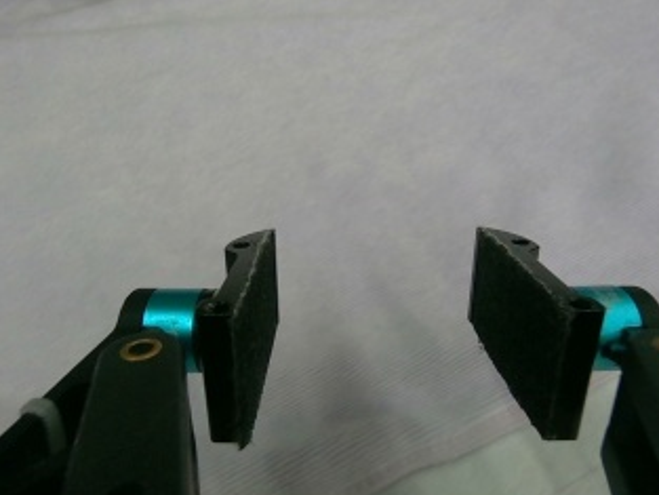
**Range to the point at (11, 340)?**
~147 mm

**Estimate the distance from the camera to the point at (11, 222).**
~177 mm

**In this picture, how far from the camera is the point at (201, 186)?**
~180 mm

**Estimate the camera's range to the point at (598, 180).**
~166 mm

